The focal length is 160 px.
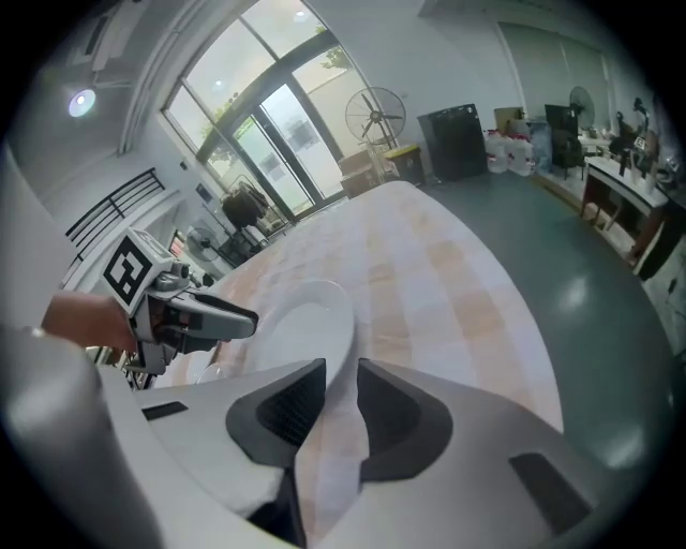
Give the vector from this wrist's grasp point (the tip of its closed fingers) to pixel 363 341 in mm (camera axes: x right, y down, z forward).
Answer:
(23, 1, 23)

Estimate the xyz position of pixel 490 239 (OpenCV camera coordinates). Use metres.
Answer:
(1.033, -0.272, 0.898)

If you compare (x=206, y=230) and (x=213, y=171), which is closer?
(x=213, y=171)

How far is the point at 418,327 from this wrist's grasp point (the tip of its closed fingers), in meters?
0.07

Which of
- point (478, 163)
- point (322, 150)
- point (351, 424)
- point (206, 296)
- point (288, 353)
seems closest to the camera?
point (351, 424)

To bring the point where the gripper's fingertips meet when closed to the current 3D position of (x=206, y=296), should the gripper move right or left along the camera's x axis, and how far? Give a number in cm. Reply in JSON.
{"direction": "left", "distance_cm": 18.5}

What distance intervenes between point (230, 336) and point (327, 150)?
3194 millimetres

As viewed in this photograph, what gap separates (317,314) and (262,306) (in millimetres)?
157

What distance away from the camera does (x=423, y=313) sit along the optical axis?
0.12 metres

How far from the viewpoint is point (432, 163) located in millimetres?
1693

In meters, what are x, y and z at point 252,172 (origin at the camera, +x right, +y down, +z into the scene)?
(-1.846, -2.099, 2.584)

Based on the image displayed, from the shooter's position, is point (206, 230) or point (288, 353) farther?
point (206, 230)

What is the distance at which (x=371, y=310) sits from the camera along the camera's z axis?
0.15 m

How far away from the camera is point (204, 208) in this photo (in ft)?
8.95

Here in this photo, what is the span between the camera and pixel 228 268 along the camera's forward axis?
3494mm

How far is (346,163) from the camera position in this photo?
2150 mm

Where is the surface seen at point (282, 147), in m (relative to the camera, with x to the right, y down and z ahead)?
(-1.134, -2.348, 2.310)

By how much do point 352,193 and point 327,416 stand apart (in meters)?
2.44

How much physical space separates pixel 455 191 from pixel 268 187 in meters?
3.22

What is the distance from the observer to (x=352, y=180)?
6.592 feet

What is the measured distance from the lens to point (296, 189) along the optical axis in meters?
2.91

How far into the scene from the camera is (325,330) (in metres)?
0.15

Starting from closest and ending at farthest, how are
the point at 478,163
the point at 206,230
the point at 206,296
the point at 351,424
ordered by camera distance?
the point at 351,424 → the point at 206,296 → the point at 478,163 → the point at 206,230

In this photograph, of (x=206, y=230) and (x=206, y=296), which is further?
(x=206, y=230)

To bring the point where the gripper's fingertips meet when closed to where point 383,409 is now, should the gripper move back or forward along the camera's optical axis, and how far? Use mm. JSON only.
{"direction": "back", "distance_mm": 35}

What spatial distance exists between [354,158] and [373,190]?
7.587 feet

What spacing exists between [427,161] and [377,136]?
30.31 inches
